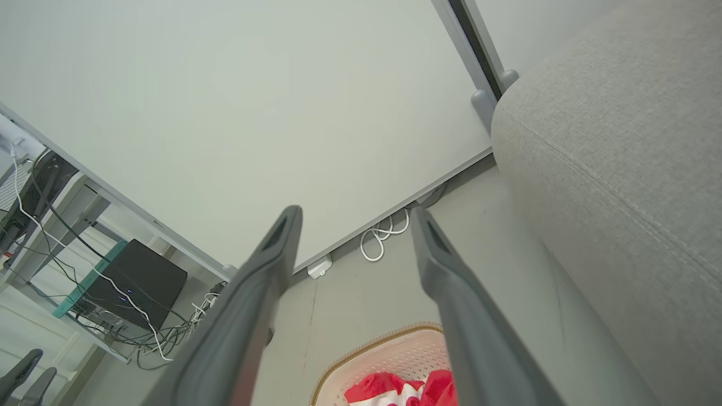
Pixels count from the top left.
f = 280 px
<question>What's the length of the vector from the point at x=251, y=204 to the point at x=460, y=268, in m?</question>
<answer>I'd say 0.828 m.</answer>
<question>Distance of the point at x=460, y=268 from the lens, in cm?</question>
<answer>I'd say 7.6 cm.</answer>
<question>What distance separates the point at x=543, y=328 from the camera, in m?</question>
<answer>I'd estimate 0.464 m.</answer>
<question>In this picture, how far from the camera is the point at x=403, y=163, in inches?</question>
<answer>Depth: 30.5 in.</answer>
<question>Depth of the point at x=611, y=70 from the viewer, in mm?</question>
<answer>Close to 266 mm.</answer>
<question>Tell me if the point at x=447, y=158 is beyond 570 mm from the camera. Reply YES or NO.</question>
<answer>YES</answer>
